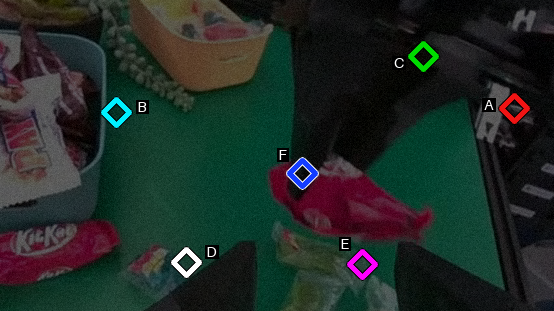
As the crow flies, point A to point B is 49.7 centimeters.
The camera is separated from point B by 36.3 centimeters.
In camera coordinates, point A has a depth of 56.5 centimeters.
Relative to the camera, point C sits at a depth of 16.0 centimeters.
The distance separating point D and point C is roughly 18.9 centimeters.
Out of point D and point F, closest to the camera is point F.
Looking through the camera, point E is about 29.3 centimeters away.
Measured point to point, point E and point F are 14.4 centimeters apart.
